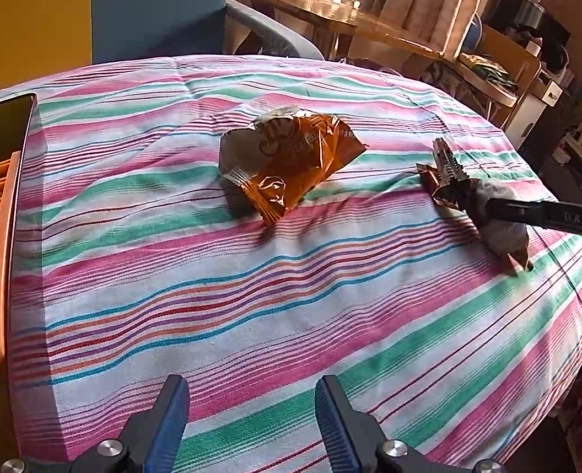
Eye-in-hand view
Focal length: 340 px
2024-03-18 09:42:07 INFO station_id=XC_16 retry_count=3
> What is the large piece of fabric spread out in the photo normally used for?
Covering a table or bed
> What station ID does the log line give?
XC_16
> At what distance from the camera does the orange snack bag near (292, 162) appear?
About 23.1 cm.
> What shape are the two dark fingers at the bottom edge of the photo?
They are narrow, elongated prongs that taper toward rounded tips.
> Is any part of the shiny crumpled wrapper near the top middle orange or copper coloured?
Yes, part of it is
